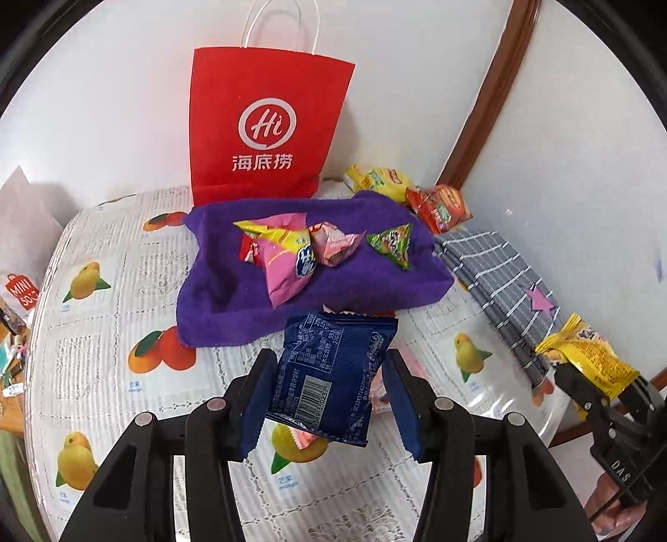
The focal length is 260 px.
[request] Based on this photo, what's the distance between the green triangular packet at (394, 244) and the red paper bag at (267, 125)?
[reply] 25.9 centimetres
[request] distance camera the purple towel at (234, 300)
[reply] 28.2 centimetres
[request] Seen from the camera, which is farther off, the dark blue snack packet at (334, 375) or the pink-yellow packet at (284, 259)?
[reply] the pink-yellow packet
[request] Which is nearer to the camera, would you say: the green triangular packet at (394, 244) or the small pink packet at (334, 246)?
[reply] the small pink packet
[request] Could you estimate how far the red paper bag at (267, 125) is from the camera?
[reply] 30.6 centimetres
